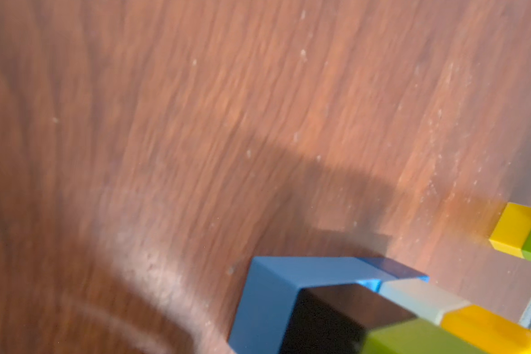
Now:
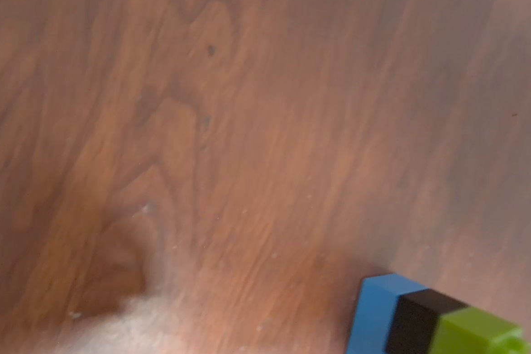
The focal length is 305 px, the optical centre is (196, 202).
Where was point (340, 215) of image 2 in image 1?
[340, 95]
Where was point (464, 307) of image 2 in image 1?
moved
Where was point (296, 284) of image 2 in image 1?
[276, 207]
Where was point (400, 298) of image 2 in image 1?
moved
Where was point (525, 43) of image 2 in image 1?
out of view
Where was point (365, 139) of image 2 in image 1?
out of view
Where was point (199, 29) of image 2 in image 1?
out of view
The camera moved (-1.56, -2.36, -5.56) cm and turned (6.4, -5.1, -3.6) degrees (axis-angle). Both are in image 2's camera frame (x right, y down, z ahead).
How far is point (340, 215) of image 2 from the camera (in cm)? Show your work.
In image 1: (340, 95)
Lens distortion: small, but non-square pixels can throw off triangulation
Depth ≈ 14.9 cm
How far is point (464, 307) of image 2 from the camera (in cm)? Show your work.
In image 1: it moved, so can't triangulate
Depth ≈ 14.9 cm
